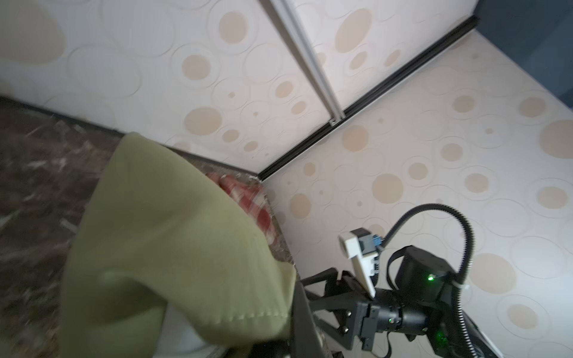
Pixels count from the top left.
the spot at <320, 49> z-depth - 20.6 inches
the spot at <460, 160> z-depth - 25.9 inches
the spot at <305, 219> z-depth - 34.0 inches
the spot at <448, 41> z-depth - 27.4 inches
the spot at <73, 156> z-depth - 13.5 inches
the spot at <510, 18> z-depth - 23.7 inches
